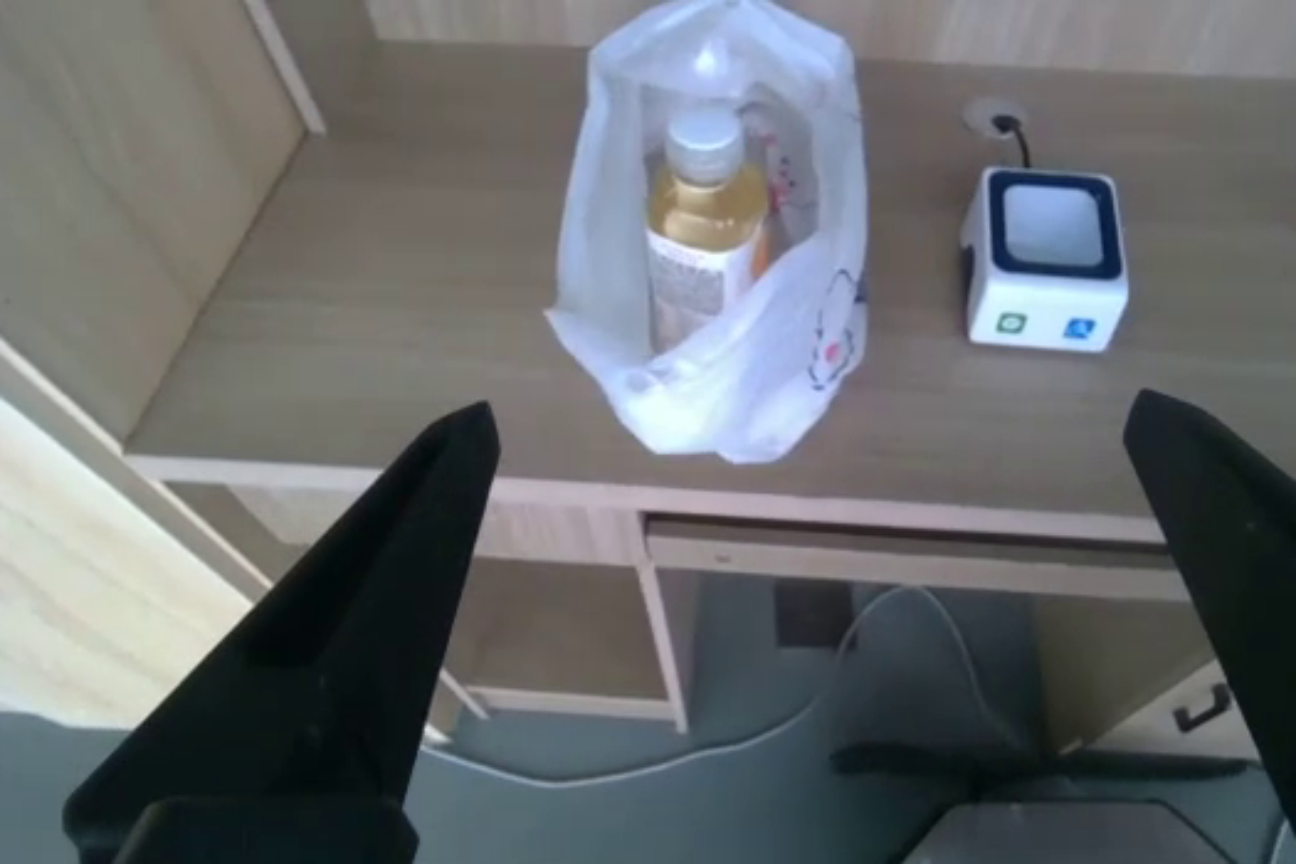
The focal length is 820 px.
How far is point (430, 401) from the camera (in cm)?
53.8
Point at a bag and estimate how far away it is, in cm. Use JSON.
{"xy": [729, 396], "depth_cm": 41.9}
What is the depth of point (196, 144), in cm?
56.3
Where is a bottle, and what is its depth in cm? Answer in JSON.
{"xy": [709, 208], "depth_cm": 42.4}
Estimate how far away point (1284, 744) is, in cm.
9.3
